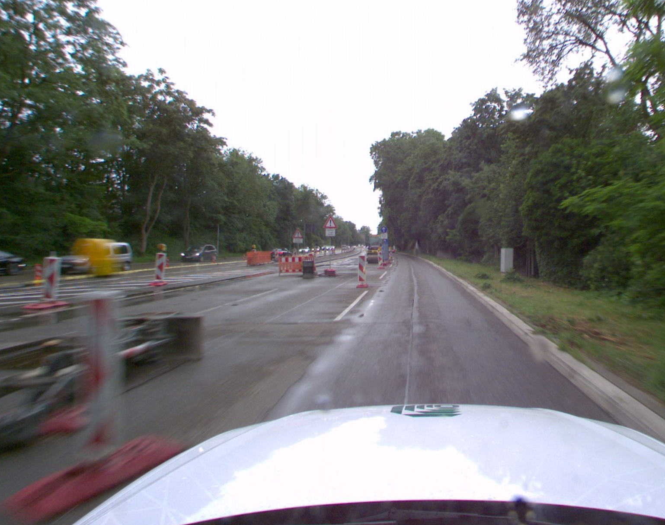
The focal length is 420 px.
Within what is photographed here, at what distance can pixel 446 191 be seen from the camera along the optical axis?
47262 millimetres

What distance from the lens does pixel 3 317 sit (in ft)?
35.5

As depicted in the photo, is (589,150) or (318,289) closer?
(589,150)

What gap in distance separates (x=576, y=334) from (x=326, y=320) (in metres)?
5.00

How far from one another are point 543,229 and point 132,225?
41.2 m

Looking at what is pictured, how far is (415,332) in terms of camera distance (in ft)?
24.1

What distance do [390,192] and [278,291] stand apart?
216ft

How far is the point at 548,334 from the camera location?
6.07 meters

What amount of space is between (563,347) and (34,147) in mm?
32460

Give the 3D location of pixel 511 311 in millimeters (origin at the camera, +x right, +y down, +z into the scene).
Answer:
(3769, 1036, 8271)

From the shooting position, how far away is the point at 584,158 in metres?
12.4

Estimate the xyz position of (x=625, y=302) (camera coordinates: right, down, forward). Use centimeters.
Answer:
(675, 94, 856)

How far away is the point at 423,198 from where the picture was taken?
190ft

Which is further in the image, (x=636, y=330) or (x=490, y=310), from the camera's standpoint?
(x=490, y=310)

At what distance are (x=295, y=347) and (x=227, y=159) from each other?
46.4 meters

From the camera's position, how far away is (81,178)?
39308 millimetres

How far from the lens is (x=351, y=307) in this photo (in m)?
10.9

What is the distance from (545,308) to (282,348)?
5299mm

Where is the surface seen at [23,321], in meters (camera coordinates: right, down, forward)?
(-6.12, 1.16, 10.22)

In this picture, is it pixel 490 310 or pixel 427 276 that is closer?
pixel 490 310

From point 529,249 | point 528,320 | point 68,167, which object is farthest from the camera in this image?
point 68,167

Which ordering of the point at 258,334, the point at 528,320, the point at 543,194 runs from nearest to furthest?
the point at 528,320, the point at 258,334, the point at 543,194

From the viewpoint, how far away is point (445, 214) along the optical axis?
43.1m
